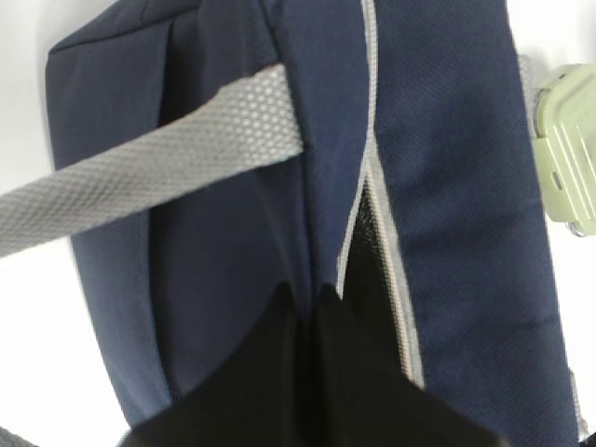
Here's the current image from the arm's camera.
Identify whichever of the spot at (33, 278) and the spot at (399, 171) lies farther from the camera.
the spot at (33, 278)

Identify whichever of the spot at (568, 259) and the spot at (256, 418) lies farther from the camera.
the spot at (568, 259)

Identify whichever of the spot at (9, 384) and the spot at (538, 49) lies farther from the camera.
the spot at (538, 49)

